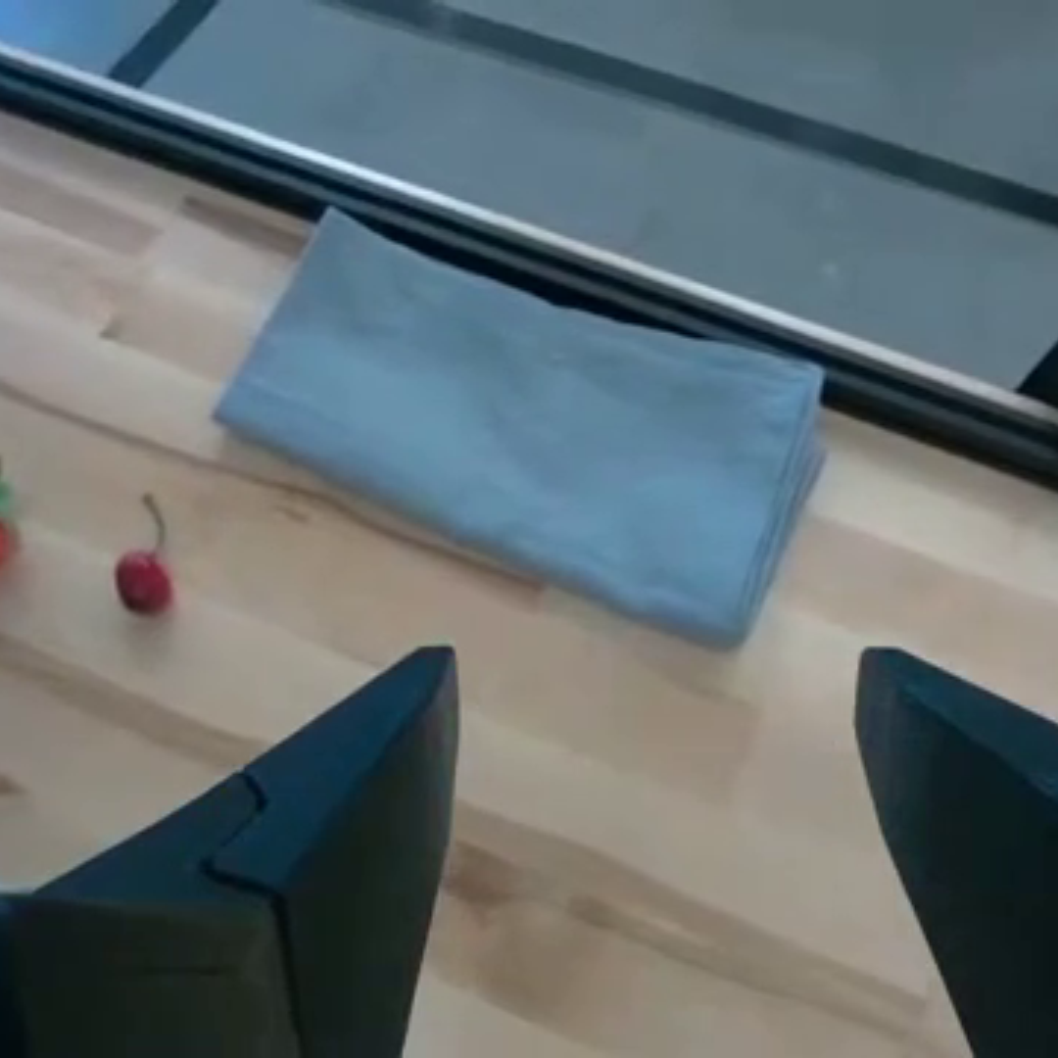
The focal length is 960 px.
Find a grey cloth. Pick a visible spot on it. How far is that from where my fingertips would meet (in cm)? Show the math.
Where the fingertips would meet: at (683, 687), depth: about 10.9 cm
Grey cloth: at (601, 451), depth: about 40.8 cm
Ahead = object depth - fingertip depth = 40.8 - 10.9 = 29.9 cm
Right of the fingertips: about -0.6 cm
Down from the fingertips: about -5.0 cm
Distance = sqrt(ahead^2 + right^2 + down^2) = sqrt(29.9^2 + (-0.6)^2 + (-5.0)^2) = 30.3 cm
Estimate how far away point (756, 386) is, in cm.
41.1
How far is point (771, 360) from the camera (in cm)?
41.7
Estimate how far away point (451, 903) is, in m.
0.333
